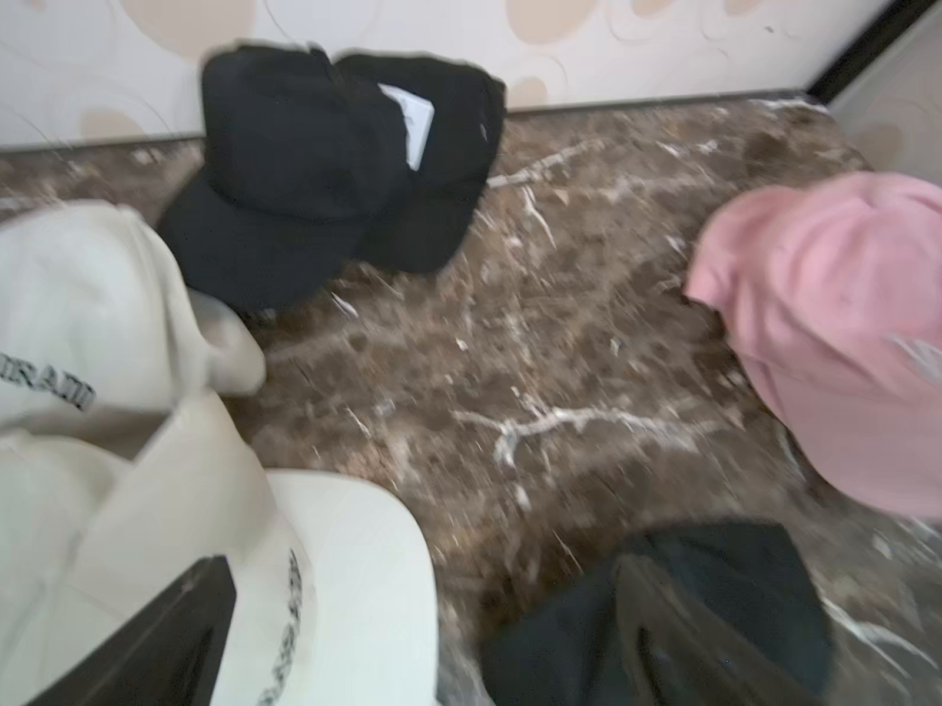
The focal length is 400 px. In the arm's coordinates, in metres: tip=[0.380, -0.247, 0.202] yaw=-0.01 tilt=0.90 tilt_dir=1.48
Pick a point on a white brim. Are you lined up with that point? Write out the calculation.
White brim: pixel (357, 530)
Spot straight below the gripper: (393, 554)
Error right in the picture ≈ -0.025 m
Error up in the picture ≈ 0.014 m
Picture right, in the arm's axes = (cos(yaw), sin(yaw)) = (cos(-0.01), sin(-0.01)) = (1.000, -0.010)
Picture up, in the arm's axes = (-sin(yaw), cos(yaw)) = (0.010, 1.000)
Move = error right · picture right + error up · picture up = -0.025 · (1.000, -0.010) + 0.014 · (0.010, 1.000) = (-0.025, 0.014) m
New position = tip + move = (0.380, -0.247) + (-0.025, 0.014) = (0.355, -0.233) m
Distance to move = √((-0.025)² + 0.014²) = 0.029 m
Lined up (within 0.02 m)? 0.029 ≥ 0.02, so no
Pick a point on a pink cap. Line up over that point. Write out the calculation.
Pink cap: pixel (839, 273)
Spot straight below the gripper: (393, 554)
Error right in the picture ≈ 0.326 m
Error up in the picture ≈ 0.179 m
Picture right, in the arm's axes = (cos(yaw), sin(yaw)) = (cos(-0.01), sin(-0.01)) = (1.000, -0.010)
Picture up, in the arm's axes = (-sin(yaw), cos(yaw)) = (0.010, 1.000)
Move = error right · picture right + error up · picture up = 0.326 · (1.000, -0.010) + 0.179 · (0.010, 1.000) = (0.328, 0.176) m
New position = tip + move = (0.380, -0.247) + (0.328, 0.176) = (0.708, -0.071) m
Distance to move = √(0.328² + 0.176²) = 0.372 m
Already lined up (within 0.02 m)? 0.372 ≥ 0.02, so no
